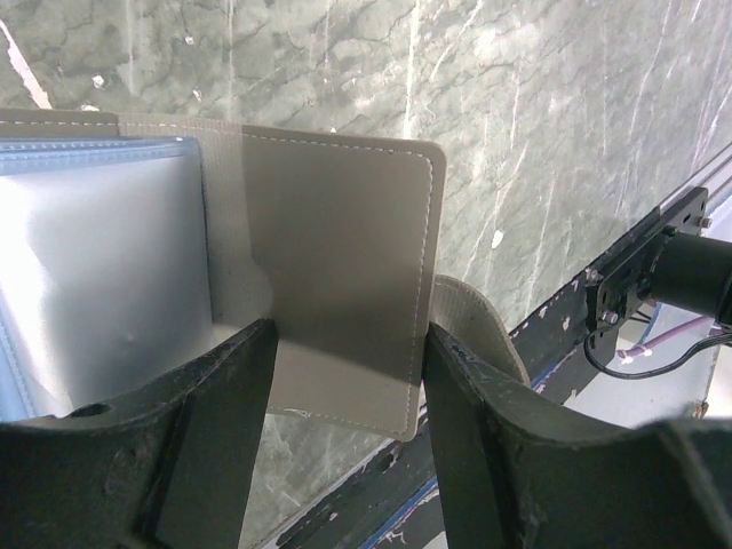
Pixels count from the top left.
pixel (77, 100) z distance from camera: 12.1 cm
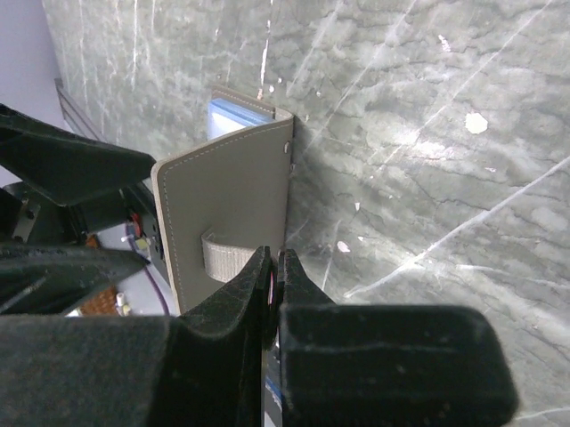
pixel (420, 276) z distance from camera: 16.1 cm
